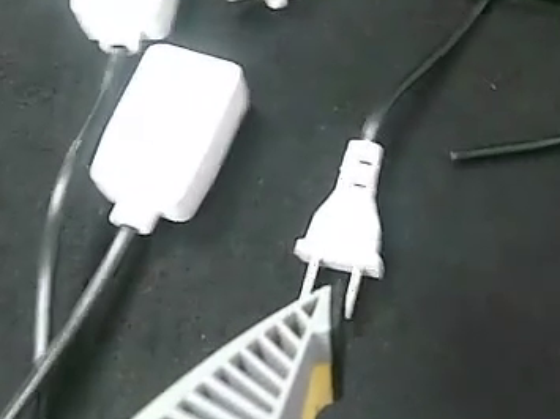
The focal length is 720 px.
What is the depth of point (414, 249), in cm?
22.2
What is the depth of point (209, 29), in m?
0.256
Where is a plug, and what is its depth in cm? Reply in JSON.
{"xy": [179, 112], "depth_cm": 22.0}
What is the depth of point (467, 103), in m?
0.248
